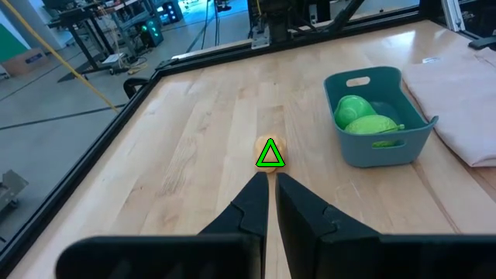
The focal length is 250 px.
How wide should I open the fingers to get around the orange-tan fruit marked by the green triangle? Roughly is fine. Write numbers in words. Four centimetres.
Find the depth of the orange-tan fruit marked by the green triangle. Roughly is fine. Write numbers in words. Thirty-two centimetres.
